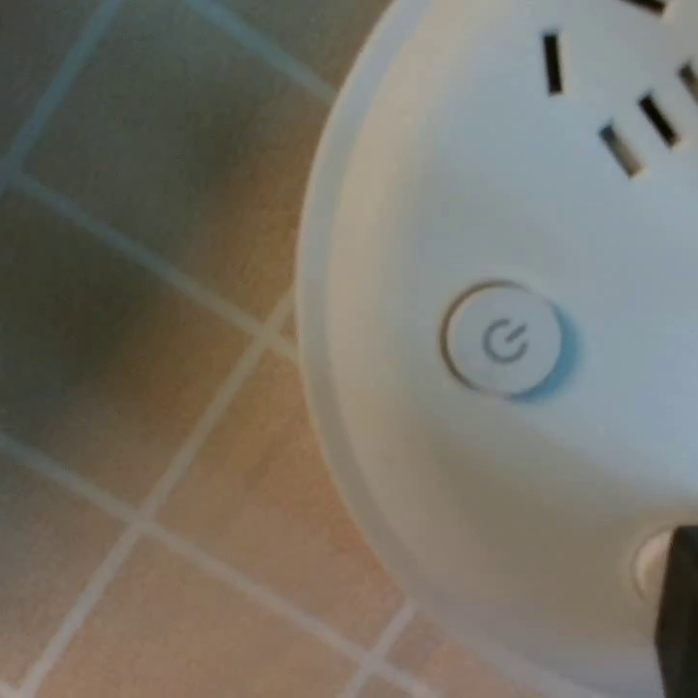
Planning a pinch grasp on the power button at column 504, row 338: how wide is it, in centimetres? Digits only.

1.5

I want to know how far the small round button at column 648, row 563 is from the power button at column 504, row 338. In centimetres, please. Digits only.

3.8

What's the distance to the small round button at column 648, row 563 from the camera position, in centimetres? Digits only.

12.1

please estimate depth for the power button at column 504, row 338
In centimetres, please. Digits only.

11.2

